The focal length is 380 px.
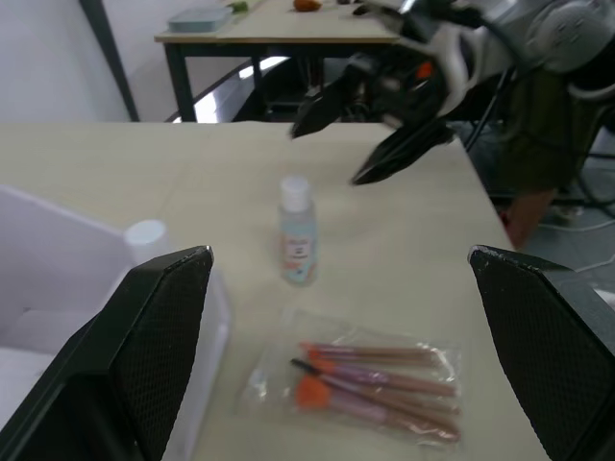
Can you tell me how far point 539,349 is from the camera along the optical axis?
72 millimetres

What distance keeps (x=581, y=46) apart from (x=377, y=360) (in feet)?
0.989

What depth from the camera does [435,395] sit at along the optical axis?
262 millimetres

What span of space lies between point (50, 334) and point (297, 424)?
0.202 meters

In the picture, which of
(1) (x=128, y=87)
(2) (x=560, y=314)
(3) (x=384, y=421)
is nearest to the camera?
(2) (x=560, y=314)

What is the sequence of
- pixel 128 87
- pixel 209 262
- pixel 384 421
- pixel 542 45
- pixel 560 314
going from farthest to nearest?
1. pixel 128 87
2. pixel 542 45
3. pixel 384 421
4. pixel 209 262
5. pixel 560 314

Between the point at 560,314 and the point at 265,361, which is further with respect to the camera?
the point at 265,361

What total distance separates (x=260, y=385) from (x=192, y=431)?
0.183 feet

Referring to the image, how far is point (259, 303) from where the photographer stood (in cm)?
33.9

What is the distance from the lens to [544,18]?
0.302 meters

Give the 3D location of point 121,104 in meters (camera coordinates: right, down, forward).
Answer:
(-0.563, -0.377, 1.157)

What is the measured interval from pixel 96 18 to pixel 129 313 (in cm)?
125.6

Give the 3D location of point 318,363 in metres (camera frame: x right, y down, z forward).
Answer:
(0.010, 0.101, 0.283)

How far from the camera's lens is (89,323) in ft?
0.210

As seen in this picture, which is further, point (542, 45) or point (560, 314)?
point (542, 45)

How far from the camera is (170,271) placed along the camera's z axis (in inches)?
3.01

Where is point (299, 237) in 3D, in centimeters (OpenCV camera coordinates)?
(-0.5, 0.8, 31.7)

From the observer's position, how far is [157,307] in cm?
6.8

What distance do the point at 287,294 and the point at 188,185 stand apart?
24.2cm

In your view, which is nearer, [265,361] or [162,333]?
[162,333]

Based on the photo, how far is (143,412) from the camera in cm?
6.2

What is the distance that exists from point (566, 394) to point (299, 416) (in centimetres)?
22.0

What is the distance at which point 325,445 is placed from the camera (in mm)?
240
